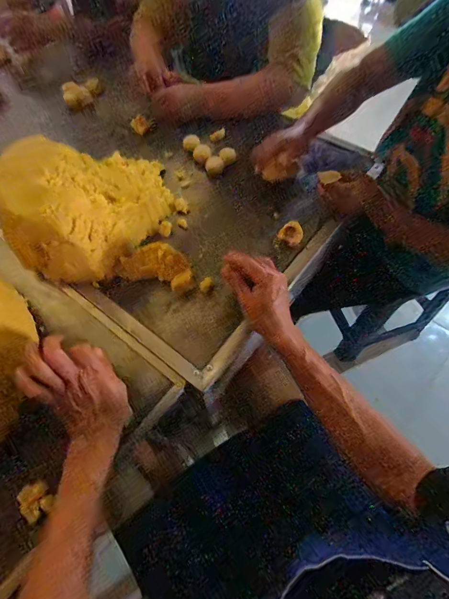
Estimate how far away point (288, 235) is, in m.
0.55
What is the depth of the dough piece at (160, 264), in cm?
53.4
